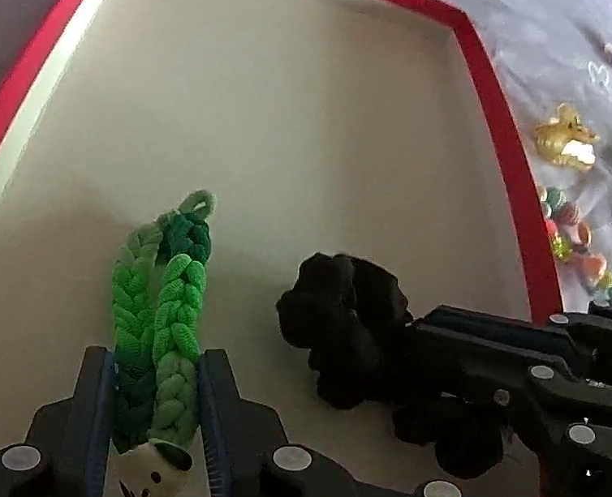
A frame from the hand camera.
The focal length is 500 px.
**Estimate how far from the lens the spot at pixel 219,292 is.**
roughly 15.8 centimetres

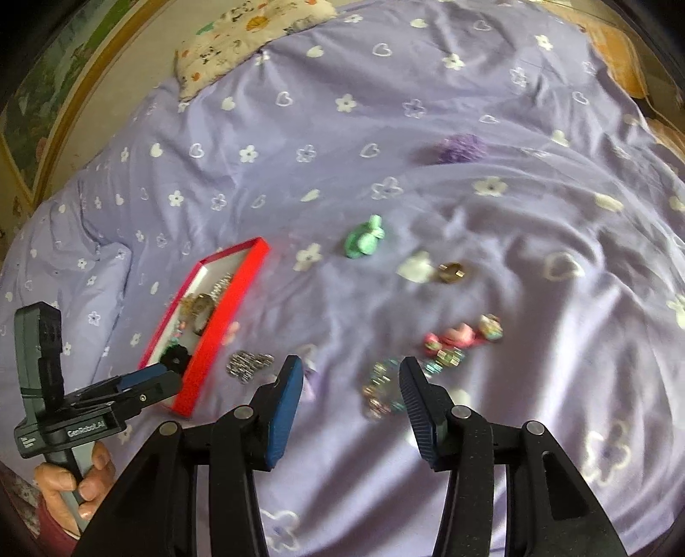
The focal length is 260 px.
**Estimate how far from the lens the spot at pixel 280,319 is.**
roughly 28.6 centimetres

